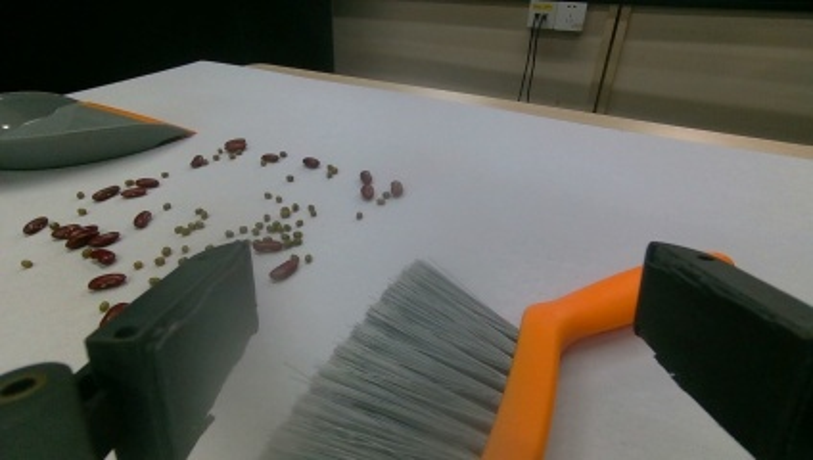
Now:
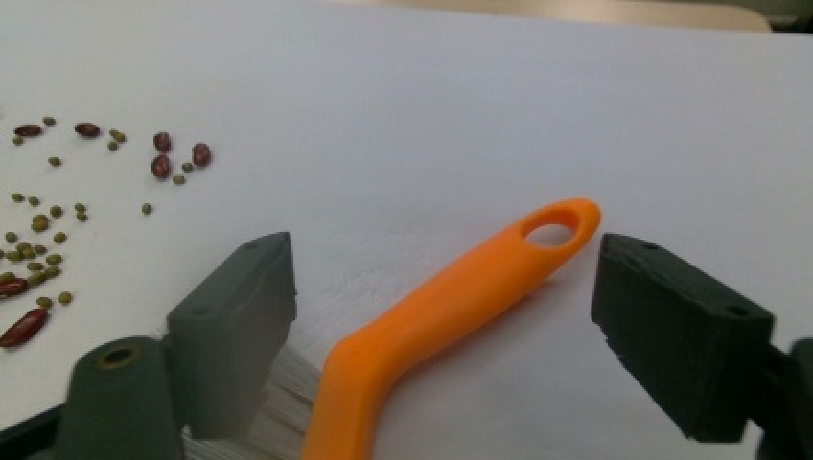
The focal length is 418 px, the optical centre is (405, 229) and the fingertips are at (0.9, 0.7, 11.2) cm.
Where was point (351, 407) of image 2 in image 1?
[543, 347]
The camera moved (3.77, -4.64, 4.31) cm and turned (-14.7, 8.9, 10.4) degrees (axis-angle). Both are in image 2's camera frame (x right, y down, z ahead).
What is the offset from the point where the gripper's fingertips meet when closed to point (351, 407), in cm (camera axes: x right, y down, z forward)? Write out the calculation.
Same point in image 1: (543, 347)
Lens distortion: small
With the camera's turn undone = (543, 347) rotated by (14.7, -8.9, -10.4) degrees = (479, 216)
Parallax in y = 216 − 407 = -191 px
Pixels from centre = 216 − 229 = -13 px
Depth = (focal length × move down − pixels from centre × move ahead) ÷ parallax = (418 × (-4.64) − (-13) × 4.31) ÷ (-191) = (-1939.52 − (-56.03)) ÷ (-191) = -1883.49 ÷ (-191) = 9.9 cm
Right of the camera = (x − centre x) × depth ÷ focal length = (351 − 405) × 9.9 ÷ 418 = -1.3 cm
Down from the camera = (y − centre y) × depth ÷ focal length = (407 − 229) × 9.9 ÷ 418 = 4.2 cm
From the fingertips = (right, down, depth) − fingertips = (-1.3, 4.2, 9.9) − (0.9, 0.7, 11.2) = (-2.2, 3.5, -1.3) cm
Between the fingers? no
